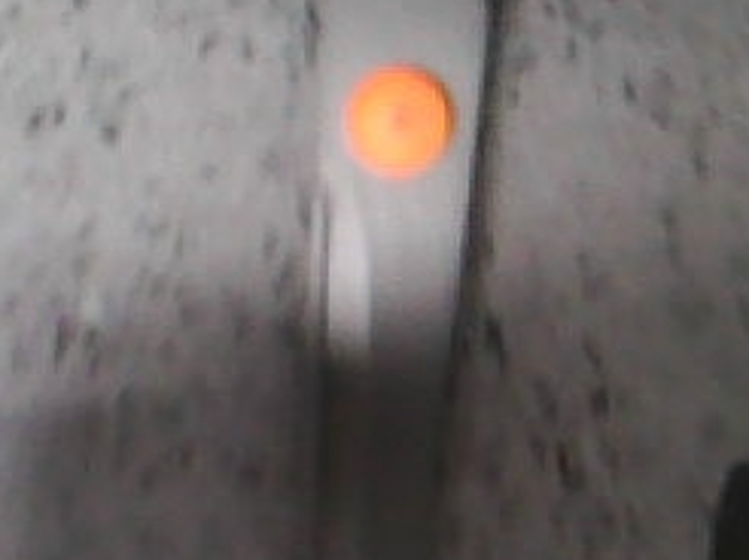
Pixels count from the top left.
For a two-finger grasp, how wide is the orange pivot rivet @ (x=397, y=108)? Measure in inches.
The width of the orange pivot rivet @ (x=397, y=108) is 0.4 in.
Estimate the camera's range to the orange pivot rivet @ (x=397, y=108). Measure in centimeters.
The camera is separated from the orange pivot rivet @ (x=397, y=108) by 13.7 cm.
